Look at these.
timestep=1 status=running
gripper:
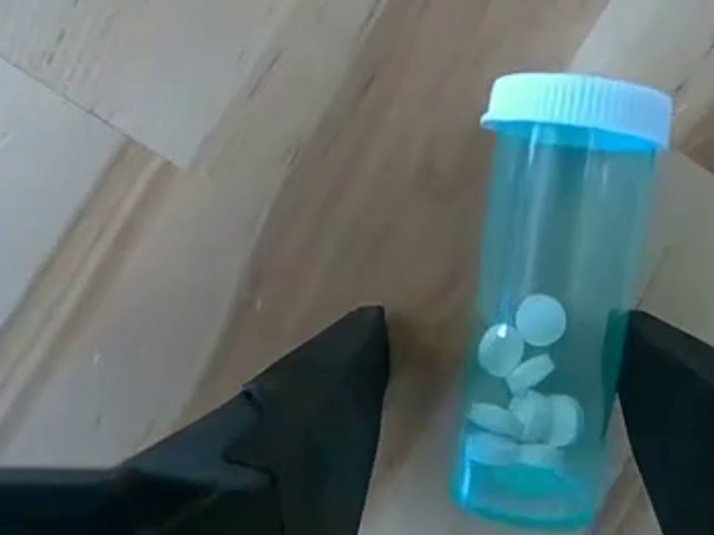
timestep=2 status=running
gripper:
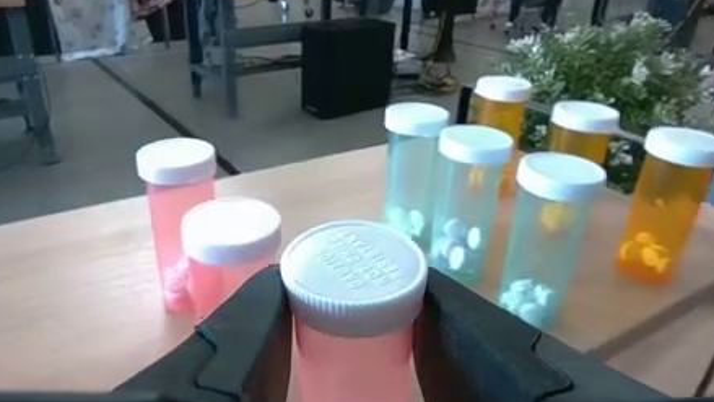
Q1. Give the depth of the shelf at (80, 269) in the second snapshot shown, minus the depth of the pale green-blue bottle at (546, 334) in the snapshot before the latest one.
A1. 12.9cm.

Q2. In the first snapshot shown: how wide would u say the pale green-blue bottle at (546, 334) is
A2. About 2.4cm.

